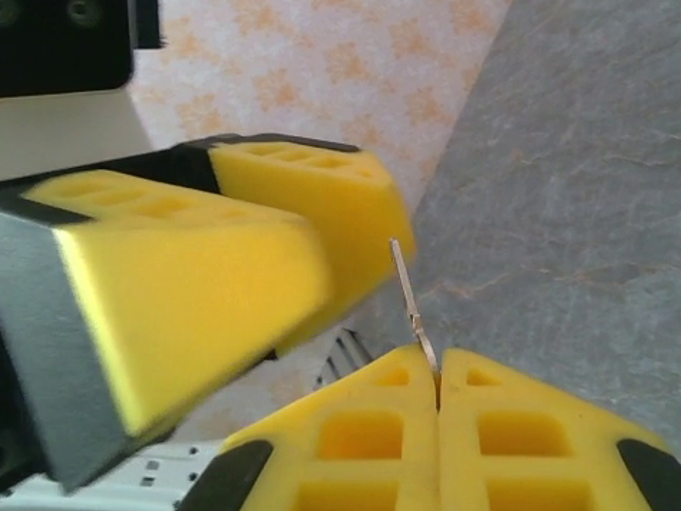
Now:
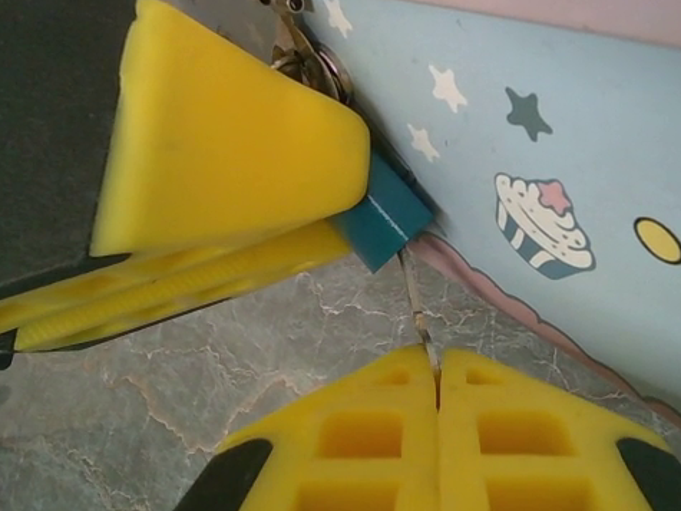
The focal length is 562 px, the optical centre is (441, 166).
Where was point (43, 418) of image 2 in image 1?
hidden
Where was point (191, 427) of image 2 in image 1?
out of view
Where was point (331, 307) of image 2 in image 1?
out of view
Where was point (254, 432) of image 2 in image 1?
on the gripper
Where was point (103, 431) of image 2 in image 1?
hidden
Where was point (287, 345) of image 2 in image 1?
out of view
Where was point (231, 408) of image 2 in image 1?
out of view
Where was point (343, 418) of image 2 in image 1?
on the gripper
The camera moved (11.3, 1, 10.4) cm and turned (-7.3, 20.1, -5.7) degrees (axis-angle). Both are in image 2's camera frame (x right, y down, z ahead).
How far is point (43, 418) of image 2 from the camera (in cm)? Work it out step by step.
Match in image 1: hidden, so can't triangulate
Depth ~ 31.8 cm
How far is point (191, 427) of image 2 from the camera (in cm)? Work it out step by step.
Match in image 1: out of view, so can't triangulate
Depth ~ 23.9 cm
